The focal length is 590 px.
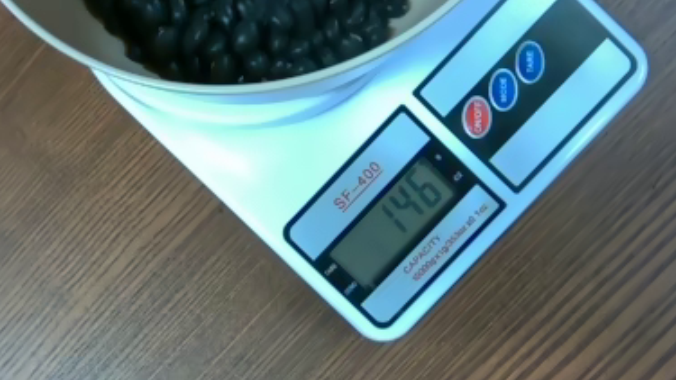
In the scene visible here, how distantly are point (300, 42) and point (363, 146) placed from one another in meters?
0.05

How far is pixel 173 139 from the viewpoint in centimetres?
22.1

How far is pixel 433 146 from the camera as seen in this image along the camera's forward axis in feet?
0.76

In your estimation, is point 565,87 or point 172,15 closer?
point 172,15

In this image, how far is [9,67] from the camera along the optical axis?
251 millimetres

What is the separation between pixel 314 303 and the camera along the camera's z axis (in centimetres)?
24.1

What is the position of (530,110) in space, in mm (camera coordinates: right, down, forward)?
(72, -29, 235)

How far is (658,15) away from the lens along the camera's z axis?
26.1 cm

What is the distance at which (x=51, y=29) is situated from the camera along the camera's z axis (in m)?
0.16

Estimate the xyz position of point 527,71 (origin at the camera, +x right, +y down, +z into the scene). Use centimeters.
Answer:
(7.0, -4.4, 23.5)

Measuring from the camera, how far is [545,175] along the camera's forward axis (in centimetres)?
23.5

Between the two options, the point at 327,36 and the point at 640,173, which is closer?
the point at 327,36

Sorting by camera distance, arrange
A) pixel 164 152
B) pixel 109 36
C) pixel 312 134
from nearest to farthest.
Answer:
pixel 109 36, pixel 312 134, pixel 164 152

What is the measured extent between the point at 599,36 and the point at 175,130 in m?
0.16

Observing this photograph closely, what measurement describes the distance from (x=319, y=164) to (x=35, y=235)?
0.13 m

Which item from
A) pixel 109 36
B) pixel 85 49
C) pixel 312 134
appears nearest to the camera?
pixel 85 49

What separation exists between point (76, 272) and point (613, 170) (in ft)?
0.75

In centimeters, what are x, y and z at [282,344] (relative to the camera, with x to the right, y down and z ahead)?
(-2.3, 6.5, 23.9)

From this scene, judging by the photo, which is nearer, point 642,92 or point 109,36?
point 109,36

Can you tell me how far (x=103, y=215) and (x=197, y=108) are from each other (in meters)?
0.07

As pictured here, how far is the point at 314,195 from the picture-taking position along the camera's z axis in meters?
0.22

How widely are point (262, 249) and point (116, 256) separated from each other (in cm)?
6.3

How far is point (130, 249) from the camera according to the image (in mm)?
242
